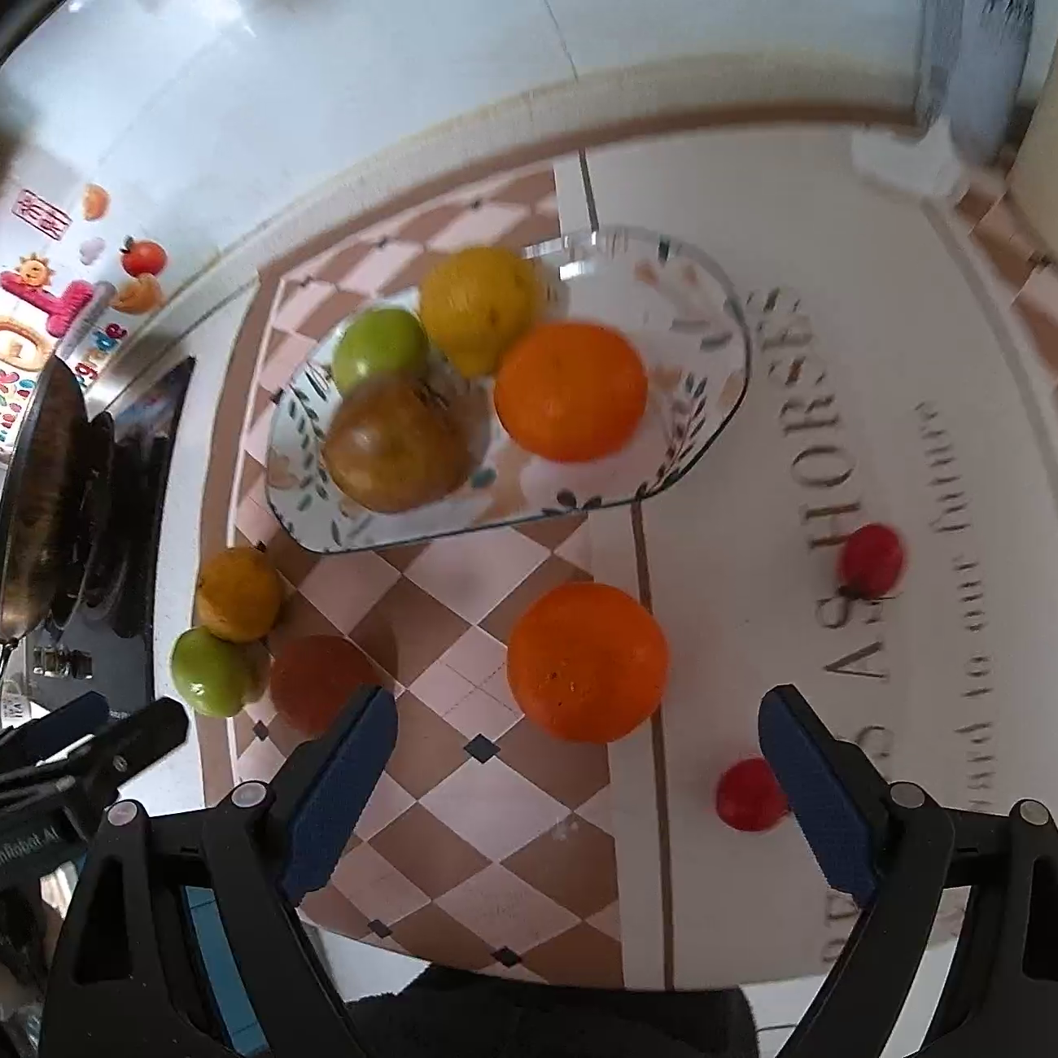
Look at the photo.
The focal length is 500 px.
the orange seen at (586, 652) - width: 5.9 cm
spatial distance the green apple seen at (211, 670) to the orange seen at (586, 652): 22.9 cm
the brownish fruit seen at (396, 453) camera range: 19.5 cm
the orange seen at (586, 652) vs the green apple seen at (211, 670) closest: the orange
